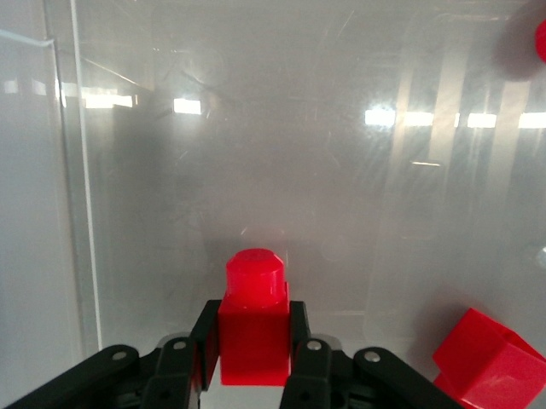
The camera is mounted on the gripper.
I'm wondering how far point <56, 228> is from the red block at <252, 328>. (Unit: cm) Roughly 12.5 cm in a straight line.
I'm wondering how far point <214, 83> is from point <54, 166>. (Unit: cm) Roughly 9.6 cm in a straight line.
I'm wondering how far point <340, 97> is from point <317, 315>. (Unit: cm) Roughly 11.6 cm in a straight line.
I'm wondering how far point <248, 130> is from point <350, 220>. (Unit: cm) Roughly 6.9 cm in a straight line.
Seen from the camera, which is farther off, point <317, 315> or point <214, 83>? I think point <317, 315>.
When you look at this photo, can you tell me which of the two, point <56, 228> or the red block at <252, 328>, is positioned farther away from the camera that took it? That's point <56, 228>.
Where along the depth axis is point <248, 130>, counting from the camera in cm? It's roughly 16.3 cm from the lens.
Compute the depth of point <340, 97> in camera coordinates. (Unit: cm) Roughly 15.9 cm from the viewpoint.
